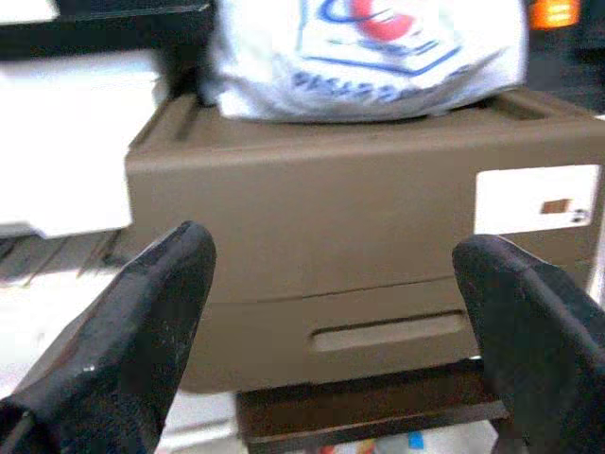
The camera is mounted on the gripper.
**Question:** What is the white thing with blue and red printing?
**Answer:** It looks like a plastic bag.

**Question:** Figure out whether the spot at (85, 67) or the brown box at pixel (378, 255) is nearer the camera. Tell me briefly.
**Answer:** The brown box at pixel (378, 255) is closer to the camera.

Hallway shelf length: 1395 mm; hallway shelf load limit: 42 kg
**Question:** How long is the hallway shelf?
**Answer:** 1395 mm

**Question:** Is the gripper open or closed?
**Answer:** Open

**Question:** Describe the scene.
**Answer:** A large brown box-like object with a slot in its front sits ahead of two dark gripper fingers. A white plastic bag with blue and red printing rests on top of it, and a white label is stuck on its right side. The view is blurry, with white surfaces on the left.

